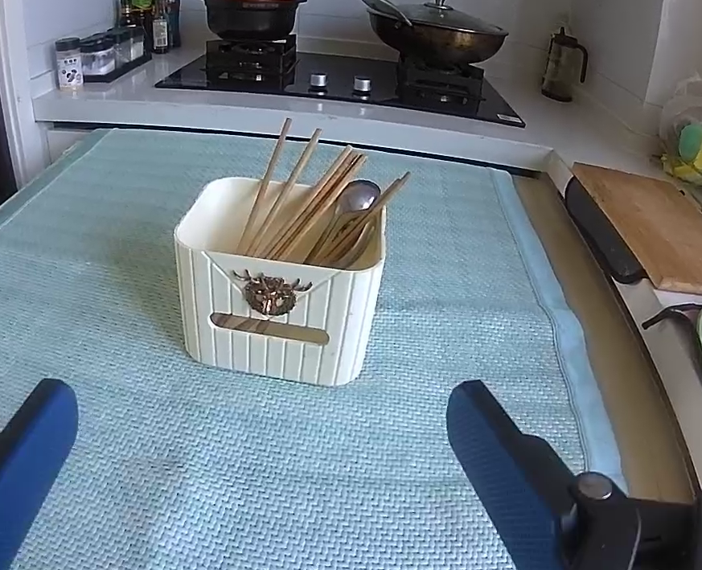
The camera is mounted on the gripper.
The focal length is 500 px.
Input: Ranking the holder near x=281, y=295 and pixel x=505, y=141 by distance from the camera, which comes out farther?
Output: Pixel x=505, y=141
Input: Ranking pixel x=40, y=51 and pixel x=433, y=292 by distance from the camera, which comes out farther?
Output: Pixel x=40, y=51
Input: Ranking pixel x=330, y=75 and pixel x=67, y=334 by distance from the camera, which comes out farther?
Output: Pixel x=330, y=75
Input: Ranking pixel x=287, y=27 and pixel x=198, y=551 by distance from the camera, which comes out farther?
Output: Pixel x=287, y=27
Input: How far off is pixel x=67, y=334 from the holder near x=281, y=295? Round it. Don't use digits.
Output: Twenty-three centimetres
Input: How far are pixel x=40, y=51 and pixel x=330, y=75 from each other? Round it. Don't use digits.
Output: Sixty-four centimetres
